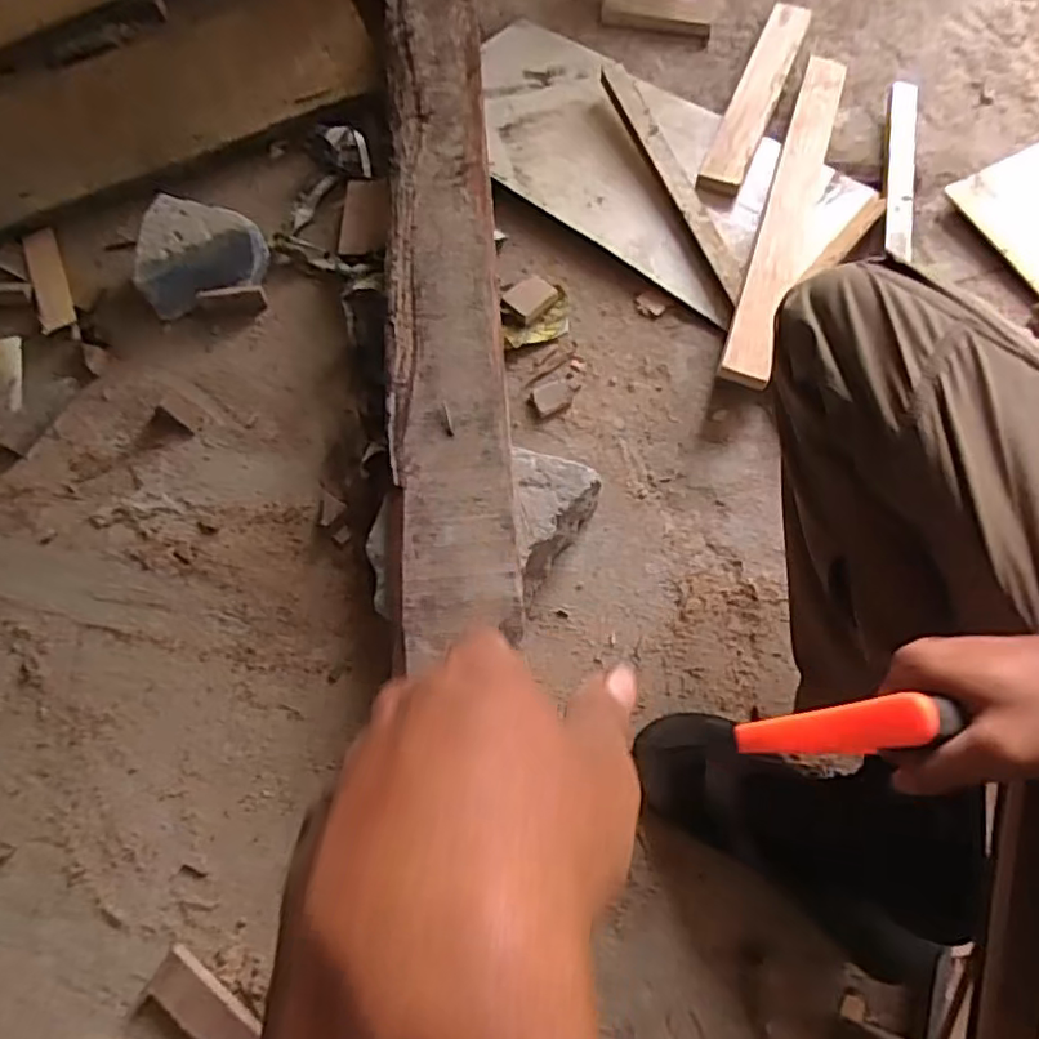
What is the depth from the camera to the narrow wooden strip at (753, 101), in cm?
92.8
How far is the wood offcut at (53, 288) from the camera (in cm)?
89.3
